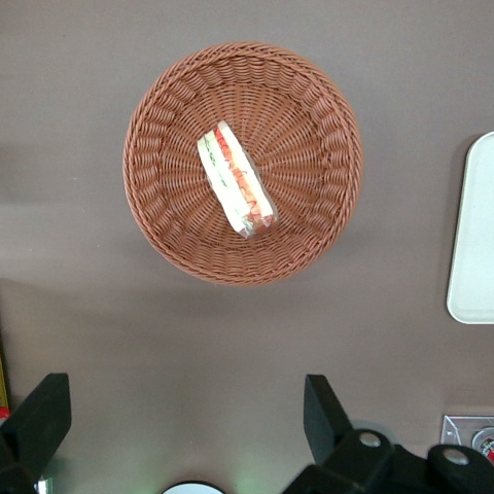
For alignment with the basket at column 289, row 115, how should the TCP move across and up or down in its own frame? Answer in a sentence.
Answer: Jog 10.3 centimetres to the right and 16.7 centimetres up.
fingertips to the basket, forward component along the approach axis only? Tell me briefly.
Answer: 37.7 centimetres more.
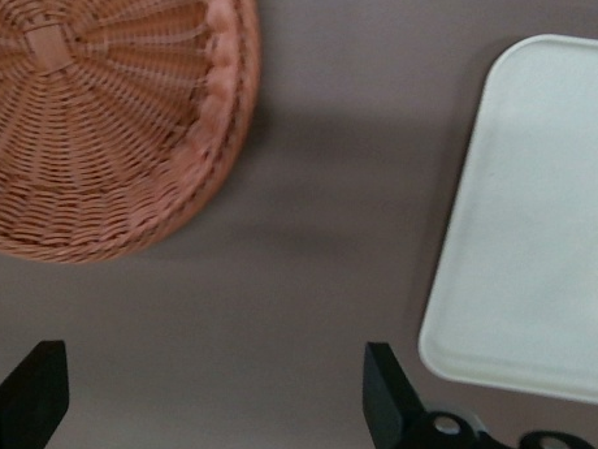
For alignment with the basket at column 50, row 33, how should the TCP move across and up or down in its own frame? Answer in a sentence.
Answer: Jog 13.1 centimetres to the left and 12.6 centimetres up.
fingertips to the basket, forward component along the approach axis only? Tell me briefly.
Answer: 21.0 centimetres more.
